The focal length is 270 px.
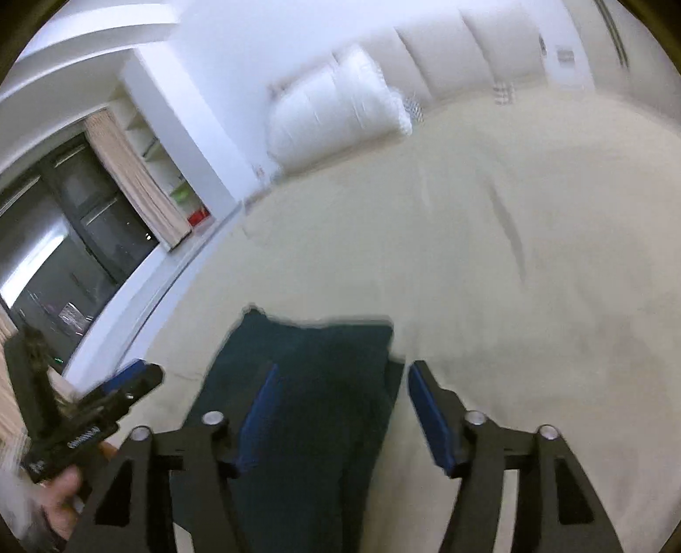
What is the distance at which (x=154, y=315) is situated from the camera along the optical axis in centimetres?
129.0

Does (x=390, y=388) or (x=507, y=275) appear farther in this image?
(x=507, y=275)

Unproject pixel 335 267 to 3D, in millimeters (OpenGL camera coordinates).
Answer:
(-8, 16, -458)

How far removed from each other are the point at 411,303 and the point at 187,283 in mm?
1624

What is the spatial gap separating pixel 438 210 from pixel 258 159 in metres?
2.035

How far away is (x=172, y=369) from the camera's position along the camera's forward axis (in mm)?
475

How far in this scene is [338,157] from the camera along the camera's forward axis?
1.197 metres

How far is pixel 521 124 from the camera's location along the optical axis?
614 mm

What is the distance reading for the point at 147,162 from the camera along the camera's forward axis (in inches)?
74.69

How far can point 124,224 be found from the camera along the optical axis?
6.285 feet

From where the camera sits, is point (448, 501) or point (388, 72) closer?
point (448, 501)

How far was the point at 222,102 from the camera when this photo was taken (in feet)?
5.932

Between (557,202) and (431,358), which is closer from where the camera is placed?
(431,358)

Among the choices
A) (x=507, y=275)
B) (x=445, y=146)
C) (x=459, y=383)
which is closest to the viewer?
(x=459, y=383)

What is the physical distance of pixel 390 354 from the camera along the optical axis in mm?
272

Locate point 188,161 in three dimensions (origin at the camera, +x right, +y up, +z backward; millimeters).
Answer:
(-1236, 954, -1820)

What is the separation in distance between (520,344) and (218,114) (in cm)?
255.4

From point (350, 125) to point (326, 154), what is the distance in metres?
0.187

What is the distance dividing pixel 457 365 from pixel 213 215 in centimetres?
236.7

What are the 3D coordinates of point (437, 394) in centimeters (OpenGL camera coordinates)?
(3.5, -4.2, -8.7)

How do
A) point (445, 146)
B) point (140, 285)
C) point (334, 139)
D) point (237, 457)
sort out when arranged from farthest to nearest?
point (140, 285), point (334, 139), point (445, 146), point (237, 457)

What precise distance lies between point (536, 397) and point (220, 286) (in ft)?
2.277

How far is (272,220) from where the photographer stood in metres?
0.876
